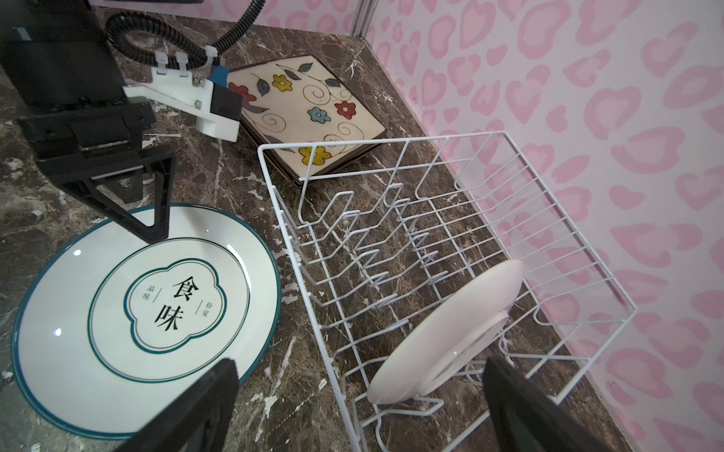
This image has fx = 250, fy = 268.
Query: quick q: the round white plate at 450,328 under 100mm from the cam?
Result: No
Query: Compared to pixel 253,252, how much farther from the lens is pixel 263,107?
Result: Looks like 95mm.
Query: What's the distance to pixel 392,111 from the camera position?
Result: It's about 576mm away.
Query: What's farther from the viewpoint: pixel 442,388 or pixel 517,79?
Result: Pixel 517,79 is farther.
Query: Under 100mm from the camera, pixel 192,274?
Result: No
Query: From the camera's point of view, is pixel 368,66 more than 300mm away?
Result: Yes
Query: Roughly how far is pixel 442,388 from pixel 517,79 in the actual scene?
Result: Close to 483mm.
